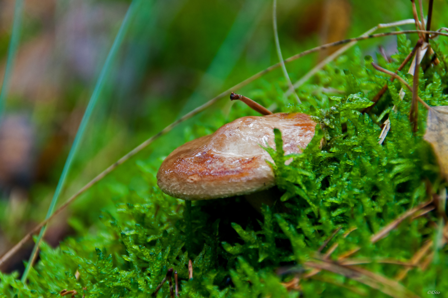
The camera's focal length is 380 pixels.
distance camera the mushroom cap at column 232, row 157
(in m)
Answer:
0.106 m
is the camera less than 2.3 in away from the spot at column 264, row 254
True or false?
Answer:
false
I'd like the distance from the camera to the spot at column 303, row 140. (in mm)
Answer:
110 mm
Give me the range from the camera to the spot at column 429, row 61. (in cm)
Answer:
13.0 cm
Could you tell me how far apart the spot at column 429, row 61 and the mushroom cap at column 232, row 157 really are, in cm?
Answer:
7.9 cm
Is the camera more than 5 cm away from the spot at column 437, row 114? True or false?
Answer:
true
